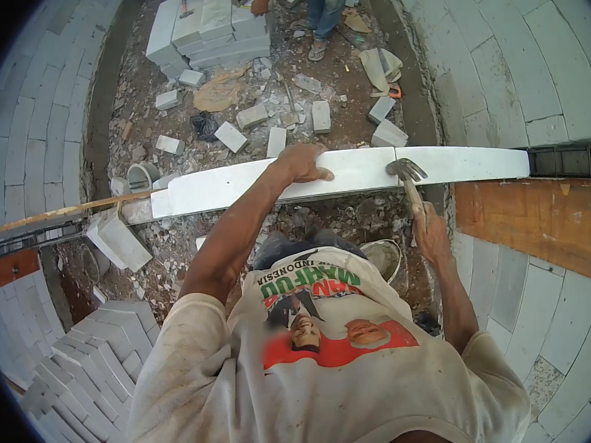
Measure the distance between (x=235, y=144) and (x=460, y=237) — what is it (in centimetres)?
144.2

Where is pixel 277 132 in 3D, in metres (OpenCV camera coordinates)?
(-0.114, -0.542, 1.321)

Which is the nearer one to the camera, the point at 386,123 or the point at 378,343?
the point at 378,343

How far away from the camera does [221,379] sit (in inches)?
6.16

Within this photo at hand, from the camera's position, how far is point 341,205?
1.362 m

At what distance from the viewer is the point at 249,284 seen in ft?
1.409

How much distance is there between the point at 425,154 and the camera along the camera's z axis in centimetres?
49.7

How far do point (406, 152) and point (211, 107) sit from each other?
1369 mm

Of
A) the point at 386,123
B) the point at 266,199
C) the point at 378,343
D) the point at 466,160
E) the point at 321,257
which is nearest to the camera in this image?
the point at 378,343

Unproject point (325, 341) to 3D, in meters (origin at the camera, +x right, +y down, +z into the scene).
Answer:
(0.032, 0.143, 0.241)

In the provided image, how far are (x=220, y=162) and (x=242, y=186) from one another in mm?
1029

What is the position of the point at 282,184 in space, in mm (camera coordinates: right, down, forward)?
(-23, -66, 404)

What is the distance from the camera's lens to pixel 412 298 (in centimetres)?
131.7

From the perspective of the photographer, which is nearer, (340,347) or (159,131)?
(340,347)

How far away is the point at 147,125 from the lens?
1.382 meters

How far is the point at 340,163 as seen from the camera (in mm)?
512

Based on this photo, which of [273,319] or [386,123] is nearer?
[273,319]

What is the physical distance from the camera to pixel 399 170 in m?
0.437

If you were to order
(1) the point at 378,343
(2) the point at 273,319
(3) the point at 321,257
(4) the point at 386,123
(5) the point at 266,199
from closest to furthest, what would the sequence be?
1. (1) the point at 378,343
2. (2) the point at 273,319
3. (5) the point at 266,199
4. (3) the point at 321,257
5. (4) the point at 386,123

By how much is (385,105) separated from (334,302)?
139.3cm

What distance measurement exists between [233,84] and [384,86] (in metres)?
1.017

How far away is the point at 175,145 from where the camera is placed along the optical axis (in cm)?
127.6

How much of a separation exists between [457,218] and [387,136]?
636mm
